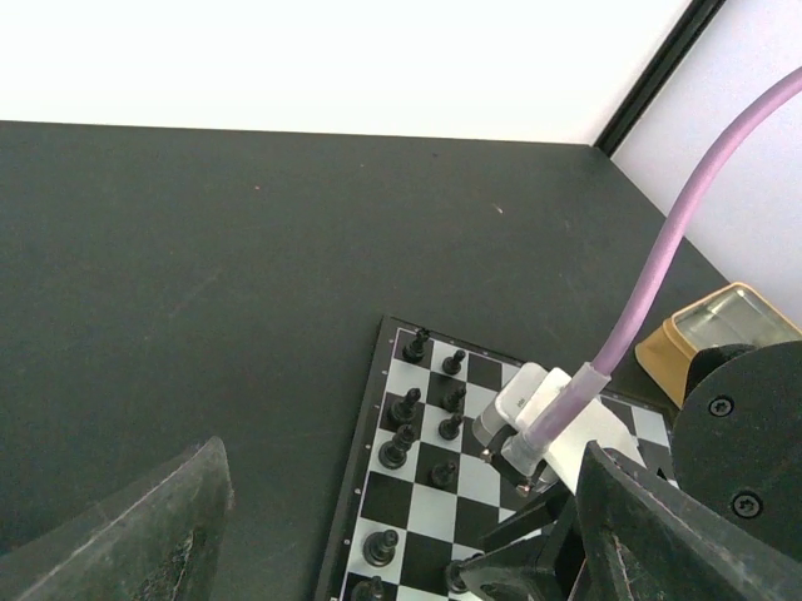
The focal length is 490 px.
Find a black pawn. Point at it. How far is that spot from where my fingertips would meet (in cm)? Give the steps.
Where the fingertips would meet: pixel (406, 473), depth ≈ 9.6 cm
Black pawn: pixel (380, 545), depth ≈ 28.2 cm
Forward = object depth - fingertip depth = 28.2 - 9.6 = 18.6 cm
Right of the fingertips ≈ -1.4 cm
Down from the fingertips ≈ 10.6 cm
Total distance = sqrt(forward^2 + right^2 + down^2) = sqrt(18.6^2 + (-1.4)^2 + 10.6^2) = 21.5 cm
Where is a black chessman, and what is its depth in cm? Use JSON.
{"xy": [394, 450], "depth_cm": 32.9}
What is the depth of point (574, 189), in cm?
70.6
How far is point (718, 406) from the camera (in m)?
0.13
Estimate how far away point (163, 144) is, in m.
0.49
